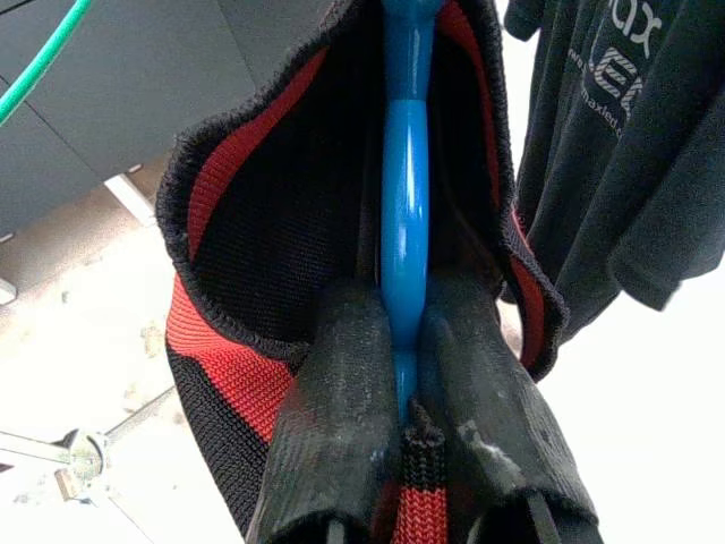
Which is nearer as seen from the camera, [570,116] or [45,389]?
[570,116]

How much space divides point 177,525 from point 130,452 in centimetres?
16.8

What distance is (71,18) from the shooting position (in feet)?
0.916

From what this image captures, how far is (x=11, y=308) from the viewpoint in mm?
1070

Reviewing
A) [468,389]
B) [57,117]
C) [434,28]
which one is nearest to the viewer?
[468,389]

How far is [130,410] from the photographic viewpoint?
880 mm

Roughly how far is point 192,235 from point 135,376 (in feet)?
3.176

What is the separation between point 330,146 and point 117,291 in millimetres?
1086

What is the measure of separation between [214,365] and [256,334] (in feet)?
0.056

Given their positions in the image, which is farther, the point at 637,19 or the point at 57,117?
the point at 57,117

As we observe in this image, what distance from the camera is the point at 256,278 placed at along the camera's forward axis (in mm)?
95

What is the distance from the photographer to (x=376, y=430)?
5.5 centimetres

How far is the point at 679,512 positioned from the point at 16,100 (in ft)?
2.733

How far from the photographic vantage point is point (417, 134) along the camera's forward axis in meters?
0.084

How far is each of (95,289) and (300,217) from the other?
1.126m

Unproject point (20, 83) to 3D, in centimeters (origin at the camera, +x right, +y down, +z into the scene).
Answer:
(-18.9, -10.4, 24.9)

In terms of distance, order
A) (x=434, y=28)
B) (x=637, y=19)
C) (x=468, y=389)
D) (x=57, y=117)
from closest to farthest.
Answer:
(x=468, y=389) → (x=434, y=28) → (x=637, y=19) → (x=57, y=117)

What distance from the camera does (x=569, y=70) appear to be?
49.3 centimetres

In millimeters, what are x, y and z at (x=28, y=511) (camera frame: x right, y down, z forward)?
(-600, 424, 810)

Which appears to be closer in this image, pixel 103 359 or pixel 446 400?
pixel 446 400

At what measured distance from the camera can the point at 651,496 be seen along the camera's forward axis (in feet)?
2.086

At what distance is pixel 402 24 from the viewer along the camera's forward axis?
0.258ft

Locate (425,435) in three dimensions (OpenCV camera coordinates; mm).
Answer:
(8, 22, 62)
